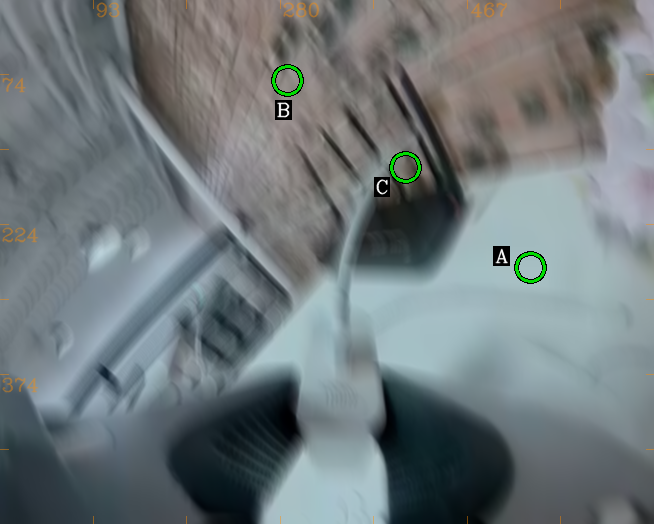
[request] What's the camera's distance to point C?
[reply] It's about 45.8 centimetres away.
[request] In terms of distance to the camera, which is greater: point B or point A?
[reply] It's point B.
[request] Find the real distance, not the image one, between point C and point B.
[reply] Looks like 36.3 centimetres.
